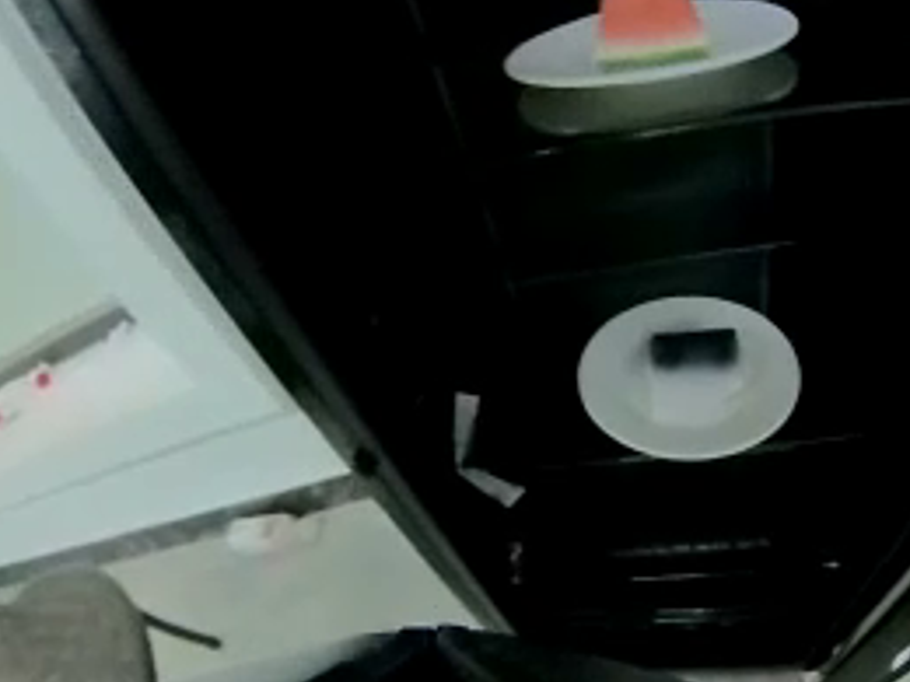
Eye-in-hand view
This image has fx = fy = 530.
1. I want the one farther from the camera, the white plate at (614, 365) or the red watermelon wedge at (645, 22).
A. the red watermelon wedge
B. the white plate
B. the white plate
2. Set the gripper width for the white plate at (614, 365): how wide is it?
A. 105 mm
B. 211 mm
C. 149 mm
C. 149 mm
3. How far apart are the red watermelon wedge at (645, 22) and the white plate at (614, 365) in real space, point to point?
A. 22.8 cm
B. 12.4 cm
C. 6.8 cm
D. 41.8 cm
A. 22.8 cm
